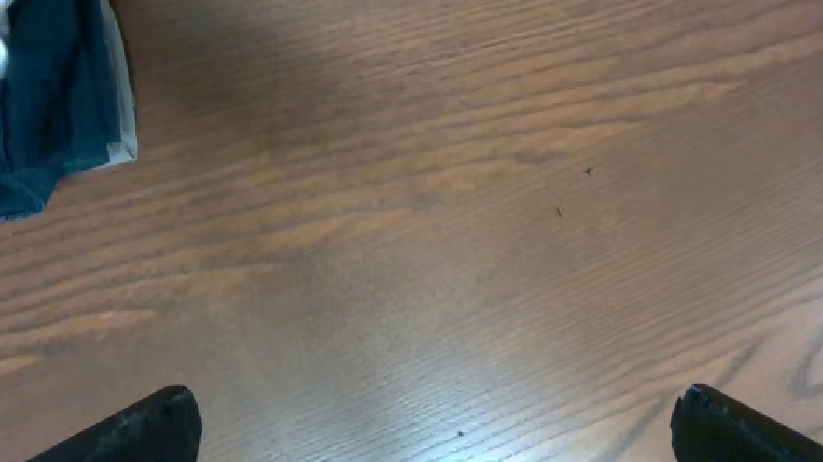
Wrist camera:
Give me the range from the camera to the black garment at (39, 137). (in centimetres)
23.4 cm
In the left-right direction, how far is the black garment at (39, 137) from the fingers? (in centimetres)
18.7 cm left
Measure how far the black garment at (39, 137) sits above or below the gripper's centerline in the wrist view. (in centimetres)
1.0 cm up
